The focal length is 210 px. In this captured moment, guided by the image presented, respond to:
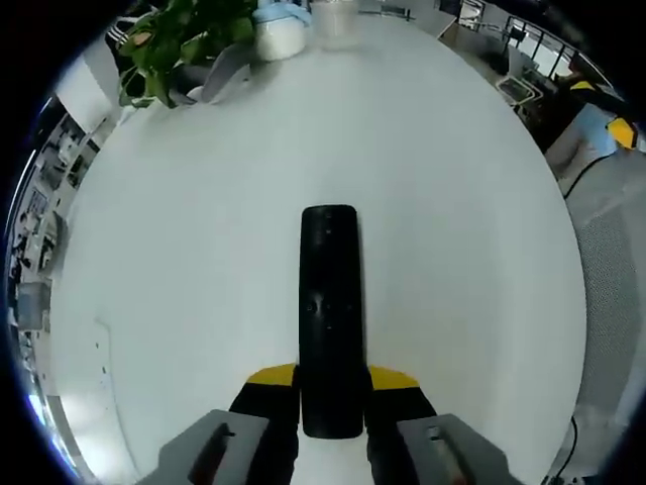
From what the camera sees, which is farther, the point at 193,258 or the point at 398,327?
the point at 193,258

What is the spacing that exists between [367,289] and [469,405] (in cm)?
12.8

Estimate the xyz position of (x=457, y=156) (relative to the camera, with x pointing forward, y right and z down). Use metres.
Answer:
(0.175, 0.128, -0.107)

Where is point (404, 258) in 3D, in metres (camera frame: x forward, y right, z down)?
(0.147, 0.050, -0.001)

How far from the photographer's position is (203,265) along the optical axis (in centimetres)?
15.3

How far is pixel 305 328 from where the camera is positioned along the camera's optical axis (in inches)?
4.41

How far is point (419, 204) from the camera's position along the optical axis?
15.9cm

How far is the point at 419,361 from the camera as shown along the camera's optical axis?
0.411 feet

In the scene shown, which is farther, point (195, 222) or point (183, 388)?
point (195, 222)

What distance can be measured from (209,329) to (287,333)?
0.211ft

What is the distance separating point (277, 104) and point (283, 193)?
0.151 m

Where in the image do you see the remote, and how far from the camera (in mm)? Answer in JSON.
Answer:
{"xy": [329, 313], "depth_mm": 111}

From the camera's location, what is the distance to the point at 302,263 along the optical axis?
0.401 feet

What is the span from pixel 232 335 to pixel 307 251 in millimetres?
85

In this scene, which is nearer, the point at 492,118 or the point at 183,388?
the point at 183,388

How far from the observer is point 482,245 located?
0.481 feet

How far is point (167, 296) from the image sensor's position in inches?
5.76

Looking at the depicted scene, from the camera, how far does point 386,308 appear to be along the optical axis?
0.138m
